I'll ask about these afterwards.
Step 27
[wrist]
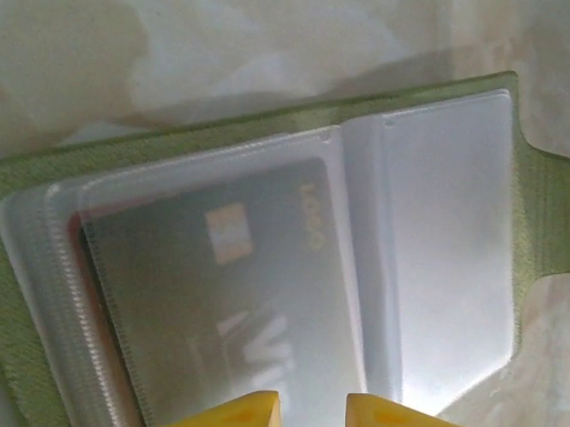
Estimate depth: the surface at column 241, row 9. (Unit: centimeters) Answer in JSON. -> {"answer_cm": 10.8}
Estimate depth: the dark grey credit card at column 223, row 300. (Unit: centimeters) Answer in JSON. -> {"answer_cm": 10.0}
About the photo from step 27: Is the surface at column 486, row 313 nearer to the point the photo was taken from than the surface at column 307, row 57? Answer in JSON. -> {"answer": false}
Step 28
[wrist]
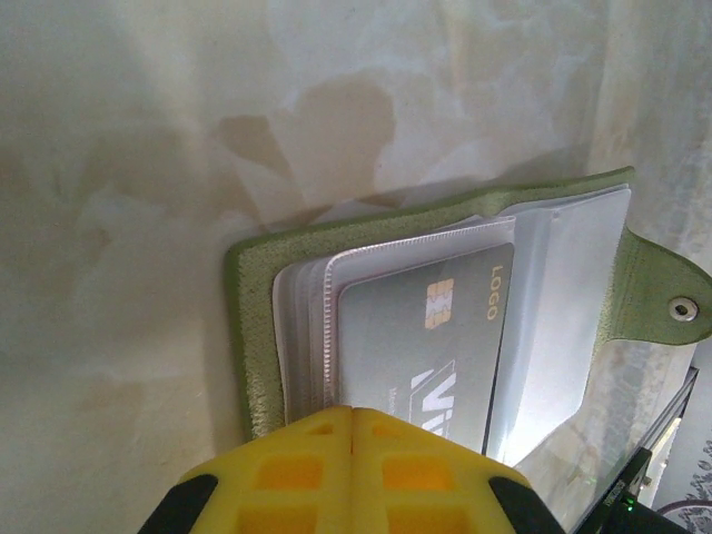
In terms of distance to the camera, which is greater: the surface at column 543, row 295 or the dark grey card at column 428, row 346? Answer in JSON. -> {"answer": "surface at column 543, row 295"}
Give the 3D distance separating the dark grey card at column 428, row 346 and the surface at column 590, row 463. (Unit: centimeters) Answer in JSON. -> {"answer_cm": 28.9}
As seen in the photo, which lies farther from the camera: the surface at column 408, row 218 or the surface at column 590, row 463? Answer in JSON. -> {"answer": "surface at column 590, row 463"}
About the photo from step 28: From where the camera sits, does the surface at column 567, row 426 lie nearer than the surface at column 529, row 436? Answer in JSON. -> {"answer": false}
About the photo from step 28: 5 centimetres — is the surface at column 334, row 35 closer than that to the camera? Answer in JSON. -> {"answer": false}
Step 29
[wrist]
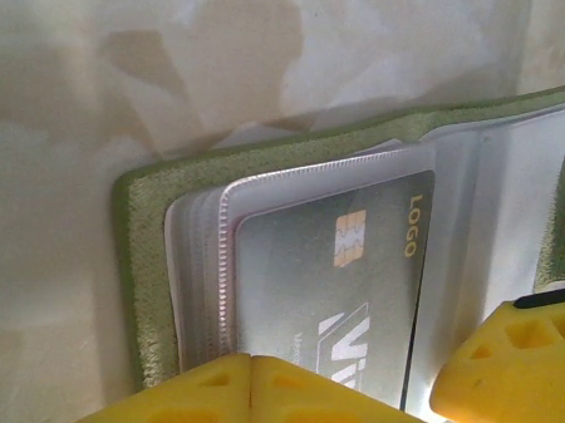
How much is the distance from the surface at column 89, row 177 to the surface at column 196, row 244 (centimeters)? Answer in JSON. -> {"answer_cm": 2.1}
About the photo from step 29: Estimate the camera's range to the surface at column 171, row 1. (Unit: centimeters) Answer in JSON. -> {"answer_cm": 7.3}
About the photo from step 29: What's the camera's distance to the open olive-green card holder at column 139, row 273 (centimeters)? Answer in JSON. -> {"answer_cm": 8.1}
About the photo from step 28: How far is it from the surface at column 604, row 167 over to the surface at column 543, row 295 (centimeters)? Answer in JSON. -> {"answer_cm": 8.2}
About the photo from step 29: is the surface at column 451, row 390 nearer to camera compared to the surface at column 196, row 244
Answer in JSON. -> {"answer": false}
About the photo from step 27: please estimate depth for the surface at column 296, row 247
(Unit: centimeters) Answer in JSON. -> {"answer_cm": 10.9}
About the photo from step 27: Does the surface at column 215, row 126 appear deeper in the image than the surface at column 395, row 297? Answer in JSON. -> {"answer": false}
